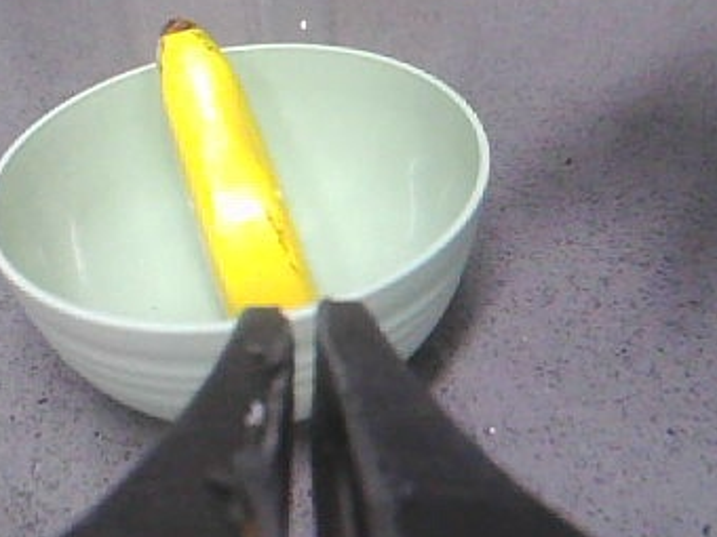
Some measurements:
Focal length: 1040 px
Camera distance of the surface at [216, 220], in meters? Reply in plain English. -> The surface at [216, 220] has a depth from the camera of 0.427 m.
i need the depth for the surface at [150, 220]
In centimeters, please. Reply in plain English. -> Seen from the camera, the surface at [150, 220] lies at a depth of 47.7 cm.
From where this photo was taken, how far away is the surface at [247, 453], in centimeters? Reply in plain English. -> From the lens, the surface at [247, 453] is about 8.3 cm away.
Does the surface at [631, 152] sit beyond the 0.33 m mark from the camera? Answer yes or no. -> Yes.
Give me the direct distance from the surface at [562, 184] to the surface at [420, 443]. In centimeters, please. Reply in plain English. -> The surface at [562, 184] and the surface at [420, 443] are 47.8 cm apart.
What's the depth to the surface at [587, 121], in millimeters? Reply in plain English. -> The camera sees the surface at [587, 121] at a depth of 601 mm.
